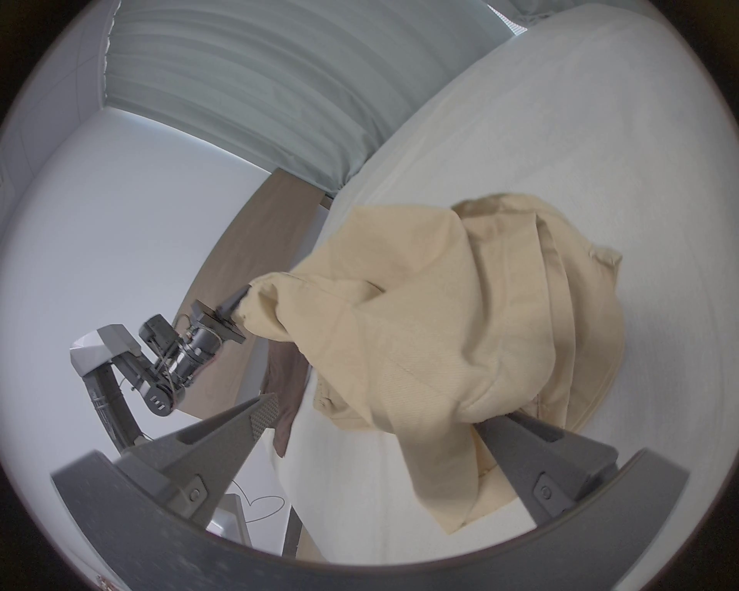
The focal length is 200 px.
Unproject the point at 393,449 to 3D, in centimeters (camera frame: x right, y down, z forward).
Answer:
(2.4, 15.4, 17.0)

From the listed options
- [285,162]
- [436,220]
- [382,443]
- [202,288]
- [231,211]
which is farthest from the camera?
[285,162]

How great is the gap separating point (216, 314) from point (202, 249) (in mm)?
891

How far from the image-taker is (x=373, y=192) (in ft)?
1.949

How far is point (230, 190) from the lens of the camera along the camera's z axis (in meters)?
1.009

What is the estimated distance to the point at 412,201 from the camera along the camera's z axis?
1.144 feet

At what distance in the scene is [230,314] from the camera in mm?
285

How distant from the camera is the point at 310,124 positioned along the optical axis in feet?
2.941

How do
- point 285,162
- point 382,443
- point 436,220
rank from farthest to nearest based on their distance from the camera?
point 285,162, point 382,443, point 436,220

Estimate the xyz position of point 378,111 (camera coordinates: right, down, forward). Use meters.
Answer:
(0.047, -0.956, 0.804)

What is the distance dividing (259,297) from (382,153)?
2.941 ft

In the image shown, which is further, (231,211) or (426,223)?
(231,211)

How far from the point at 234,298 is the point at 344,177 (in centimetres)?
120.1

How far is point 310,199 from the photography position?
1.220 m

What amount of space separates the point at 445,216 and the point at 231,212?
1.305 metres

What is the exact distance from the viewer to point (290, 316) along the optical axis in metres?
0.234

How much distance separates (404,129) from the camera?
71.4 centimetres

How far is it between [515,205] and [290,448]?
1.750 ft

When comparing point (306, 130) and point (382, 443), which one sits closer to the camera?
point (382, 443)

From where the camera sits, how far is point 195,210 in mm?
862

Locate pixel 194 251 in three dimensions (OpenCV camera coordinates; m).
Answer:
(-0.912, -0.232, 0.819)

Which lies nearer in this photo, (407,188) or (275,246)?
(407,188)

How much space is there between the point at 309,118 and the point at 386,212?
1224 millimetres
